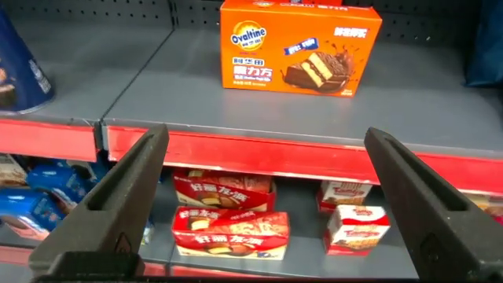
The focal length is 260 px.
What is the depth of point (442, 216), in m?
0.074
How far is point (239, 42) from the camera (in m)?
0.307
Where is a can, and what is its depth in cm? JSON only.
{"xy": [27, 91], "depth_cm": 29.1}
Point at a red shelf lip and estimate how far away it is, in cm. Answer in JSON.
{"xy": [35, 138], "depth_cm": 29.9}
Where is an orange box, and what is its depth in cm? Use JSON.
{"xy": [297, 45], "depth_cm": 30.3}
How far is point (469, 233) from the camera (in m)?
0.069
